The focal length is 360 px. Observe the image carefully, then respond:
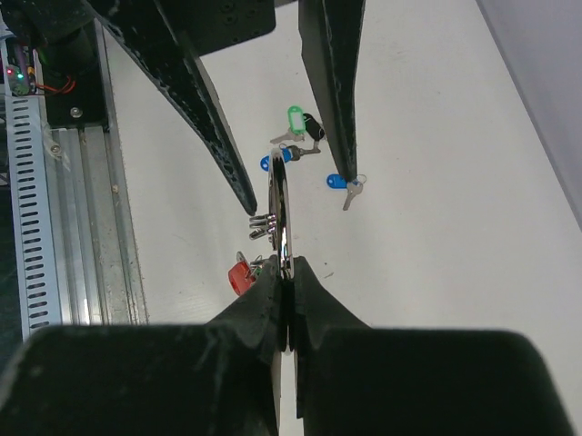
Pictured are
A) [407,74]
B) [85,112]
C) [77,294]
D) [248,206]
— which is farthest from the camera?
[407,74]

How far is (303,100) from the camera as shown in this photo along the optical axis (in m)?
0.549

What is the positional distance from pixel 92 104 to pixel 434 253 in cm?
52.2

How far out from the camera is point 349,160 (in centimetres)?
14.6

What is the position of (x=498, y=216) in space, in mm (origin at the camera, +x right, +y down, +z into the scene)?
(336, -6, 571)

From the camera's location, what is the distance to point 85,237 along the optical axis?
424 mm

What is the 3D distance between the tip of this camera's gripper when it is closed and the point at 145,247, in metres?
0.337

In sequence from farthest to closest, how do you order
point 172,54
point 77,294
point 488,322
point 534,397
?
point 488,322 → point 77,294 → point 172,54 → point 534,397

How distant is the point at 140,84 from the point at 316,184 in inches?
11.23

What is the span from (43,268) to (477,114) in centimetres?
70.1

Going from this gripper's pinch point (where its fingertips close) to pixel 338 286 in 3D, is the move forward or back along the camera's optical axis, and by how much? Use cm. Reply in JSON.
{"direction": "forward", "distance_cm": 32.8}

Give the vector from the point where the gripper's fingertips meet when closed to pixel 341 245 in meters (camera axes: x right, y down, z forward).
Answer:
(0.070, 0.018, 0.346)

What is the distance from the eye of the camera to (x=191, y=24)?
142mm

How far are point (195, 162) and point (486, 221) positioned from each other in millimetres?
459

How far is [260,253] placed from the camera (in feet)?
1.526

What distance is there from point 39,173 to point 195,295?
0.805 ft

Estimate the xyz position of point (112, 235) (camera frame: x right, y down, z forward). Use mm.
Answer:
(-221, 19, 431)

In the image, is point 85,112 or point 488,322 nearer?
point 85,112

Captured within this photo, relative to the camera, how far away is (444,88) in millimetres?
625

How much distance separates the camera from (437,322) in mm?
495

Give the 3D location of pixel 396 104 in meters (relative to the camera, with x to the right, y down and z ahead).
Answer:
(0.173, -0.195, 0.589)

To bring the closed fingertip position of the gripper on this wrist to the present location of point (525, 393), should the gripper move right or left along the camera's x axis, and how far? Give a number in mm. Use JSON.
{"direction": "right", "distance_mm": 22}

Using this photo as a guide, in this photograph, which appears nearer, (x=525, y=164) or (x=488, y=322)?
(x=488, y=322)

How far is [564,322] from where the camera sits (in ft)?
1.779

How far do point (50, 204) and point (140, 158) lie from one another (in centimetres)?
11.9

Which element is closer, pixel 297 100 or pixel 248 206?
pixel 248 206

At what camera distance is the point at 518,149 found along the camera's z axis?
625mm
